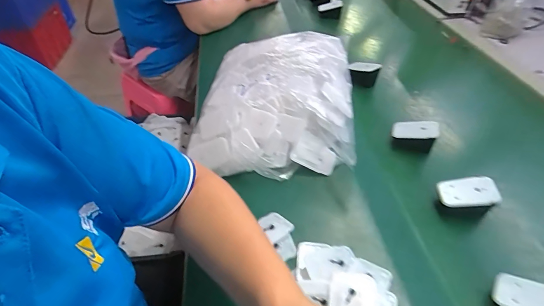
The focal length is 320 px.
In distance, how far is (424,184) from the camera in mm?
488

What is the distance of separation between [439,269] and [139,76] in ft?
3.120

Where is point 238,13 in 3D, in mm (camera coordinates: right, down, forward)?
(-96, -391, 911)

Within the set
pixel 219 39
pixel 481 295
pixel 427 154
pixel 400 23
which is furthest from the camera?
pixel 400 23

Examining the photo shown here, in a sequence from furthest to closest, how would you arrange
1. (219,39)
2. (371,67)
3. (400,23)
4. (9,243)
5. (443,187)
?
1. (400,23)
2. (219,39)
3. (371,67)
4. (443,187)
5. (9,243)

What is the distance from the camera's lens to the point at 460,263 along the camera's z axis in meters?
0.402

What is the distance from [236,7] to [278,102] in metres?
0.522

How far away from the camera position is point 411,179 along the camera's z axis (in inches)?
19.98

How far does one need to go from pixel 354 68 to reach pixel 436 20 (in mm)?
488

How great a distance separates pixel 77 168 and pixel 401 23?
1058 millimetres

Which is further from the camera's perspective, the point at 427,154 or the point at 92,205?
the point at 427,154

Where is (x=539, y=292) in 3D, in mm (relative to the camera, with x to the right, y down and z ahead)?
(280, 146, 339)

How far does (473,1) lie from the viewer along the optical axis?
3.065ft

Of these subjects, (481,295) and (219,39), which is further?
(219,39)

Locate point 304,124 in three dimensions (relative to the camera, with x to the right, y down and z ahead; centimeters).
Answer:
(5.1, -4.4, 50.7)

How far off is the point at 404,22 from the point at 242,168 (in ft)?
2.745

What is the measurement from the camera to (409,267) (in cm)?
39.6

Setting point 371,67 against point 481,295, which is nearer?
point 481,295

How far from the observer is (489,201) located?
424 millimetres

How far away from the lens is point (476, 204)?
1.416 feet

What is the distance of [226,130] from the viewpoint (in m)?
0.493

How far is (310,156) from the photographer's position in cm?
50.9

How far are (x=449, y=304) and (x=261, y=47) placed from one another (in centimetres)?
47.2
